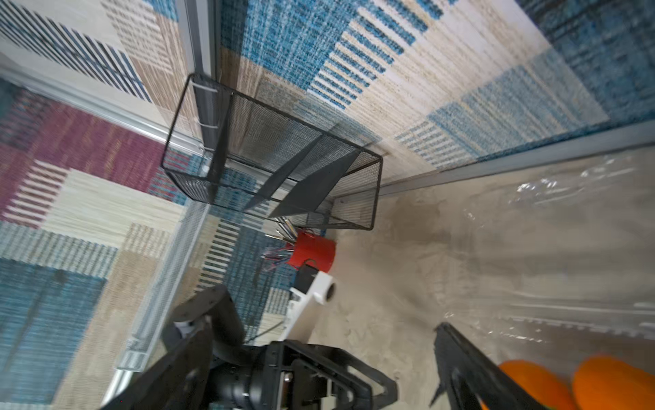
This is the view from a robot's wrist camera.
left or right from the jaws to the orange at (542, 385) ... right
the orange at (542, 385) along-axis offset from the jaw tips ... 1.5 in
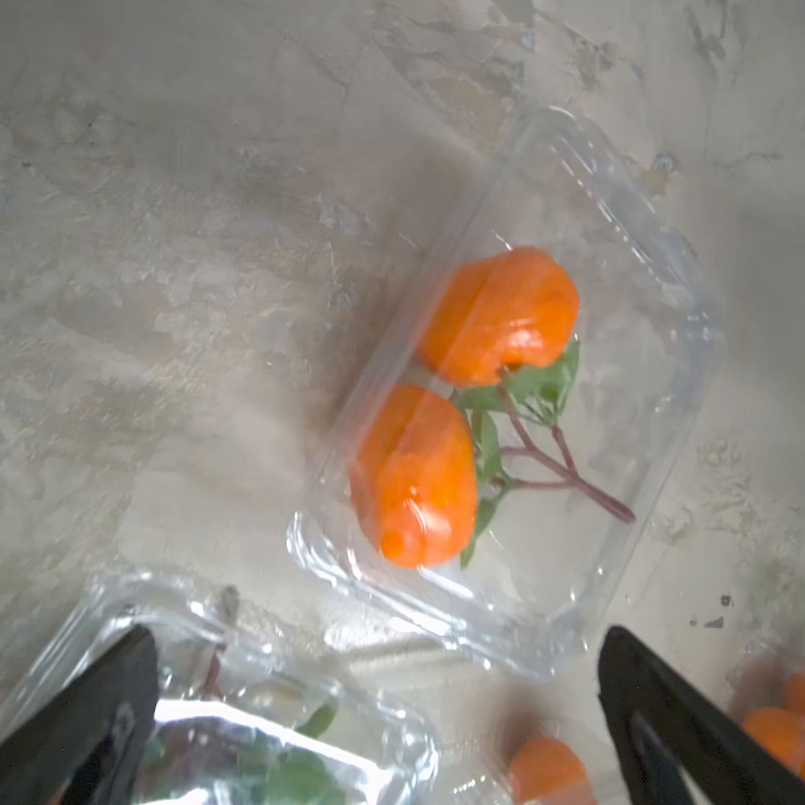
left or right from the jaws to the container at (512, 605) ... right
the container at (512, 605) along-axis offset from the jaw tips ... 4.3 in
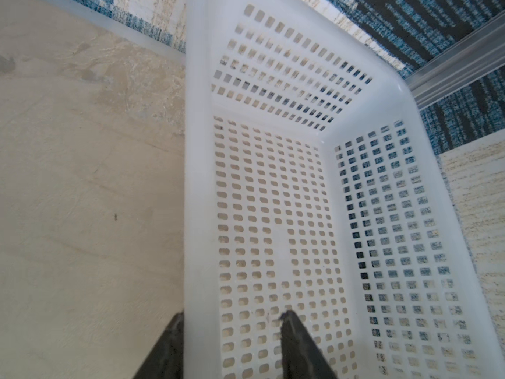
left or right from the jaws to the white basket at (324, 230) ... right
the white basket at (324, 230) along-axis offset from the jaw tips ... 5.8 in
